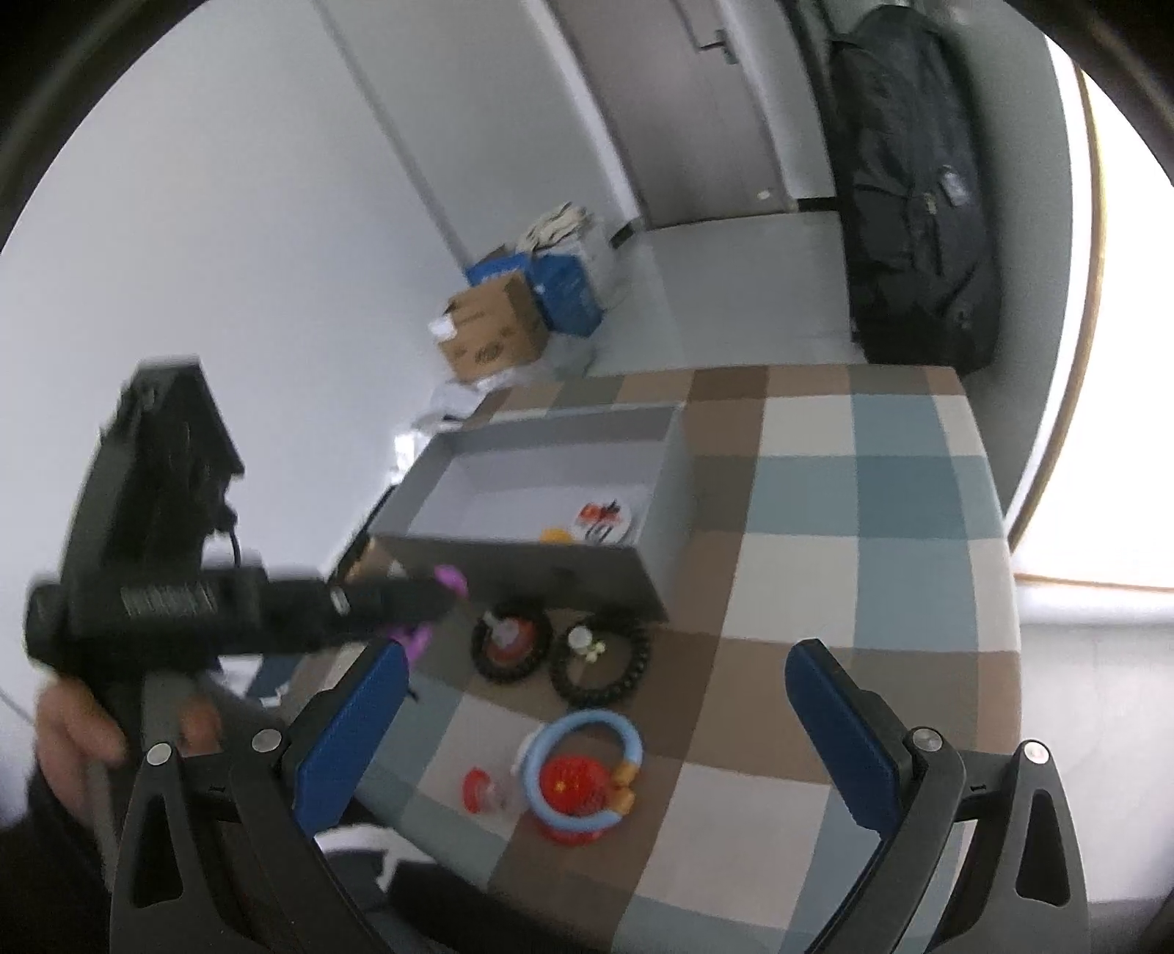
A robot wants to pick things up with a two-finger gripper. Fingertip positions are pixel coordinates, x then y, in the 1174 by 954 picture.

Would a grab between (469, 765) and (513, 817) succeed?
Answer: Yes

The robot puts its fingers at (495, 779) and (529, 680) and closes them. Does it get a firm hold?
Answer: No

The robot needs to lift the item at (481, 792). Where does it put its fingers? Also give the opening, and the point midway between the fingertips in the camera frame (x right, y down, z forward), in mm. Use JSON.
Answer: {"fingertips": [[480, 746], [491, 842]], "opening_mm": 51, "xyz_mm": [-54, 134, 180]}

